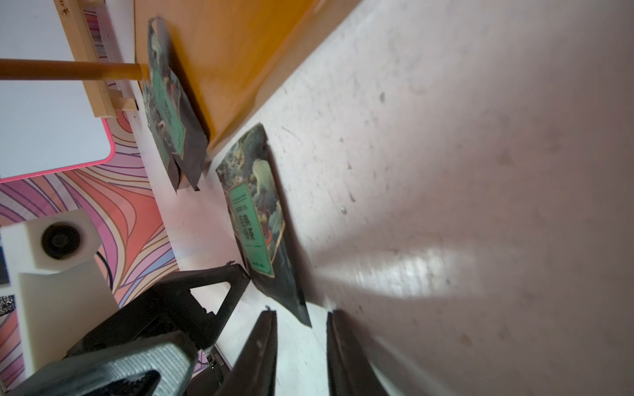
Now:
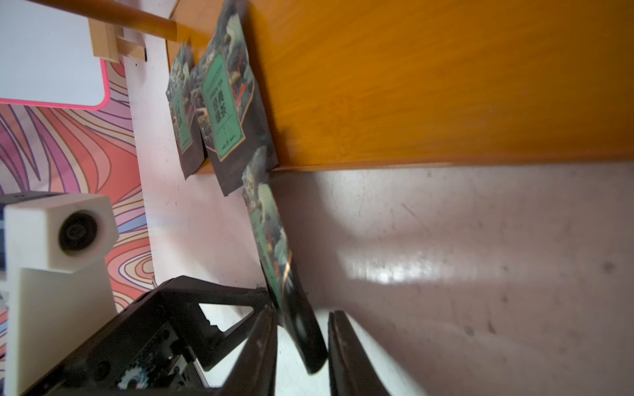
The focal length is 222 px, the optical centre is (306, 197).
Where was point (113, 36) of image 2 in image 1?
[107, 96]
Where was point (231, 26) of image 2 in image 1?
[153, 42]
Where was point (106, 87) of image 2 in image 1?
[111, 141]
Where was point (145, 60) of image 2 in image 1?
[137, 109]
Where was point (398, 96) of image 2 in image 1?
[236, 35]
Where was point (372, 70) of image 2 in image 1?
[220, 25]
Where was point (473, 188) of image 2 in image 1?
[306, 85]
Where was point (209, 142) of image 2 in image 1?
[172, 148]
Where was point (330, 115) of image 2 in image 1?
[216, 76]
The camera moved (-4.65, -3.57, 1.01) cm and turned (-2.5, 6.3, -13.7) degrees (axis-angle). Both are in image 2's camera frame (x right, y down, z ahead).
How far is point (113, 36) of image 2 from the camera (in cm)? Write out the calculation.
Same point in image 1: (107, 96)
Lens distortion: small, but non-square pixels can throw off triangulation
Estimated depth ≈ 30.7 cm
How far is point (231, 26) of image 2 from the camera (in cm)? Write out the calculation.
Same point in image 1: (153, 42)
Lens distortion: small, but non-square pixels can throw off triangulation
Estimated depth ≈ 11.5 cm
